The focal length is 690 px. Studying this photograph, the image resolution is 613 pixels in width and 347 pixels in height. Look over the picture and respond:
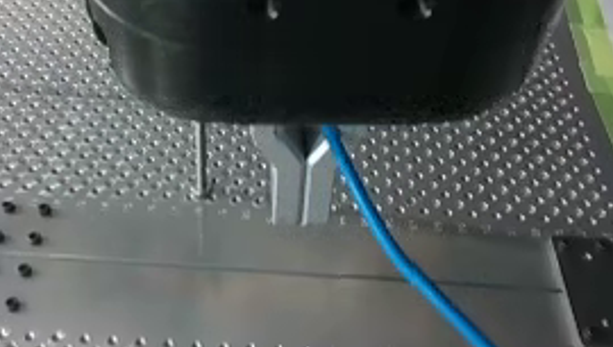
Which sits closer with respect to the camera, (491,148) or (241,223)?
(241,223)

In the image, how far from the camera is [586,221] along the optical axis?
1.992 feet

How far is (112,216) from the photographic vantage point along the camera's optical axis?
0.559 m

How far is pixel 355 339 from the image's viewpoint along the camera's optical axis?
0.510m

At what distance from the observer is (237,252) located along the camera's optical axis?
1.797 ft

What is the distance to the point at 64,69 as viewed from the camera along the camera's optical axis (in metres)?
0.676

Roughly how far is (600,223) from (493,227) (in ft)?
0.302

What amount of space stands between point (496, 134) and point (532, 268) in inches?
5.91

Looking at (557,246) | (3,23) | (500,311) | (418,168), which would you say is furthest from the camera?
(3,23)

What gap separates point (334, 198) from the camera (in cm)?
59.7

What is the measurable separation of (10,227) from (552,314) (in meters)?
0.428

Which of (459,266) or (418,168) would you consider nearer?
(459,266)

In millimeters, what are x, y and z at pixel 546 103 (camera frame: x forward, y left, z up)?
(706, -235, 70)

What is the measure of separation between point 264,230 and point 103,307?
0.467 feet

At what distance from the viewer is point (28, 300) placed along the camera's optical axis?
50.0cm

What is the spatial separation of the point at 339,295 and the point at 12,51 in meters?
0.422

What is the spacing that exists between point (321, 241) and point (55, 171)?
238 millimetres

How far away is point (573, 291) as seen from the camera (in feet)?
1.817

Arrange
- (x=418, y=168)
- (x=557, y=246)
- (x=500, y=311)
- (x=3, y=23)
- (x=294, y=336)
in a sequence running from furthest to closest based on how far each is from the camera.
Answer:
(x=3, y=23) > (x=418, y=168) > (x=557, y=246) > (x=500, y=311) > (x=294, y=336)

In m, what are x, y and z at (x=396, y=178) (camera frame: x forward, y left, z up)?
(0.620, -0.079, -0.004)

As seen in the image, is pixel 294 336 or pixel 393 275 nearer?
pixel 294 336

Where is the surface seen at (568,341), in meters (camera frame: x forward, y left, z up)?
(0.528, -0.191, -0.123)

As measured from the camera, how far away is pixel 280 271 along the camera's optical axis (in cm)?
54.1
